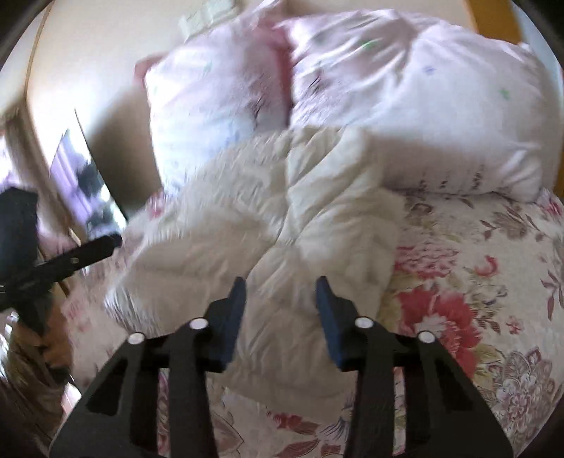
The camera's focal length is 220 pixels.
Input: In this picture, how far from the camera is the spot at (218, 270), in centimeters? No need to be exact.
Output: 16 cm
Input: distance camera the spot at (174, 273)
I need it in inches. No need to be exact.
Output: 6 in
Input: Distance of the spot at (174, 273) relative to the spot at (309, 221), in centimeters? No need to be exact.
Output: 12 cm
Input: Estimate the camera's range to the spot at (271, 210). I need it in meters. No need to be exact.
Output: 0.19 m
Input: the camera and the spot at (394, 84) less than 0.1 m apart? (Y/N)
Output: N
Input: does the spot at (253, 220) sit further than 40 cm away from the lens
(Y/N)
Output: N
